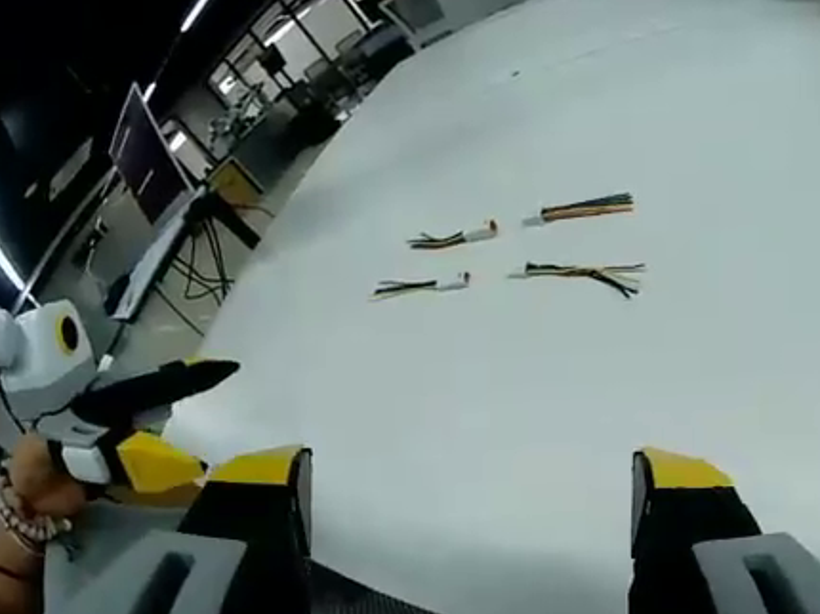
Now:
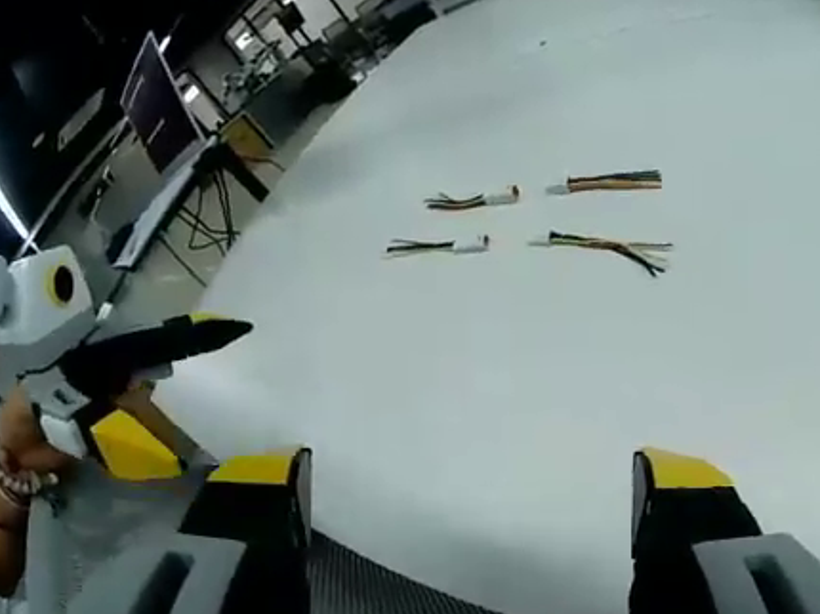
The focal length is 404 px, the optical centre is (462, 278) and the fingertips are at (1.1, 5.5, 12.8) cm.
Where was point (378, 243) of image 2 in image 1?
[366, 285]
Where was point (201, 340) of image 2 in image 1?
[195, 381]
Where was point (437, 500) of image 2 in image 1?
[434, 529]
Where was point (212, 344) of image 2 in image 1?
[205, 384]
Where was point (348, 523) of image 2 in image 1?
[351, 558]
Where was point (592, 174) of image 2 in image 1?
[564, 203]
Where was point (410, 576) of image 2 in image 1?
[415, 604]
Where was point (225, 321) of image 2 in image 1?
[216, 362]
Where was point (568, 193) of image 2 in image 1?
[543, 224]
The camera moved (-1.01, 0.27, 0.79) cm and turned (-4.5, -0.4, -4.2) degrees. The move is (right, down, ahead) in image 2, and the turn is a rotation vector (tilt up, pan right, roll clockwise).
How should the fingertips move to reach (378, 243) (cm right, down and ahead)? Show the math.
Same point in image 1: (366, 285)
Lens distortion: small
With the camera's turn undone = (366, 285) rotated by (4.5, 0.4, 4.2) degrees = (370, 246)
Disparity in x = 370 - 378 = -8 px, too small to triangulate
Depth ~ 36.1 cm
Right of the camera = (x - centre x) * depth / focal length = (378 - 462) * 36.1 / 404 = -7.5 cm
Down from the camera = (y - centre y) * depth / focal length = (243 - 278) * 36.1 / 404 = -3.1 cm
From the fingertips = (right, down, depth) - fingertips = (-7.5, -3.1, 36.1) - (1.1, 5.5, 12.8) = (-8.6, -8.6, 23.3) cm
Between the fingers? no
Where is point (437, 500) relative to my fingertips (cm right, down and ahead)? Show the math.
Same point in image 1: (434, 529)
Lens distortion: too large to triangulate
Depth ~ 18.3 cm
Right of the camera ~ -1.2 cm
Down from the camera ~ 11.3 cm
From the fingertips = (right, down, depth) - fingertips = (-1.2, 11.3, 18.3) - (1.1, 5.5, 12.8) = (-2.3, 5.8, 5.5) cm
Between the fingers? no
